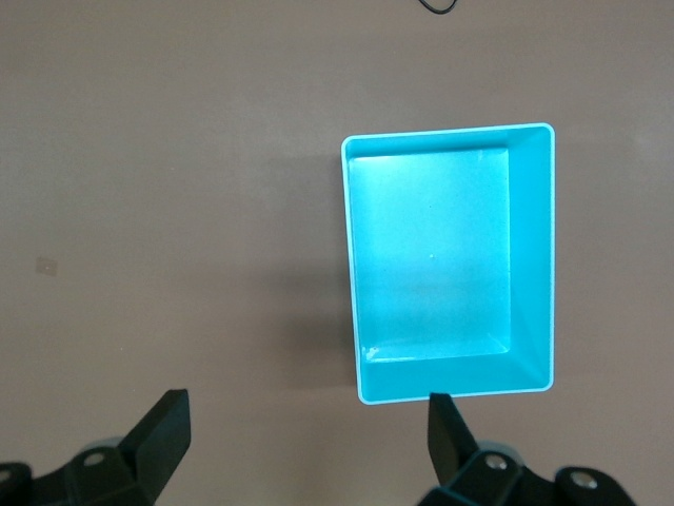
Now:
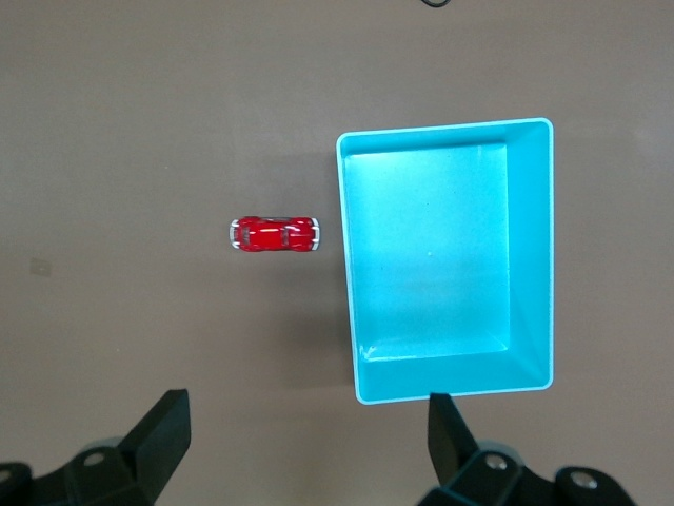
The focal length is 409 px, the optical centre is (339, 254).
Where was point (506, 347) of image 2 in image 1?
[506, 349]
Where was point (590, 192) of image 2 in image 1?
[590, 196]
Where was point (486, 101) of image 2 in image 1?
[488, 106]
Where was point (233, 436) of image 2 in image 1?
[235, 437]
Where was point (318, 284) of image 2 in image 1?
[321, 285]
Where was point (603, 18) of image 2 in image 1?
[604, 26]
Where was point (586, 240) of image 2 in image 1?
[586, 244]
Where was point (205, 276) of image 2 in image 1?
[209, 277]
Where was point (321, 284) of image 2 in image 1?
[324, 285]
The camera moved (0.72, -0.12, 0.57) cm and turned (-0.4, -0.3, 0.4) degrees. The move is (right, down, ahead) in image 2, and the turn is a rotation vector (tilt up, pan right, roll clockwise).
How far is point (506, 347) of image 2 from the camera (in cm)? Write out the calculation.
Match in image 1: (506, 349)
Lens distortion: small
Corrected for the turn = (506, 349) rotated by (0.4, 0.3, -0.4) degrees = (509, 345)
Parallax in x = 509 - 506 = 3 px, too small to triangulate
Depth by eye ≈ 58.7 cm
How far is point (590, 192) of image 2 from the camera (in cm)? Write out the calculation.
Match in image 1: (590, 196)
Lens distortion: small
Corrected for the turn = (590, 196) rotated by (0.4, 0.3, -0.4) degrees = (593, 191)
Parallax in x = 593 - 590 = 3 px, too small to triangulate
Depth by eye ≈ 55.8 cm
